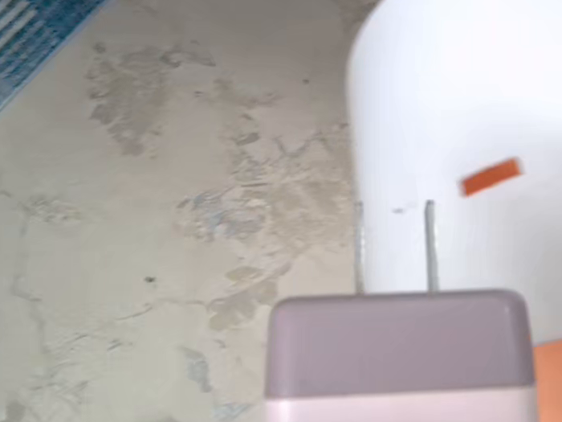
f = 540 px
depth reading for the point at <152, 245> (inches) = 20
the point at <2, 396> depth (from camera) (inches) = 19
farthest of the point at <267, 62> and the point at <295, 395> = point at <267, 62>
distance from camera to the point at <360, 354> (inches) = 3
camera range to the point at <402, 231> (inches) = 8
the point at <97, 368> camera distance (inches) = 18
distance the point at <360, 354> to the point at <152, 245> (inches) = 17
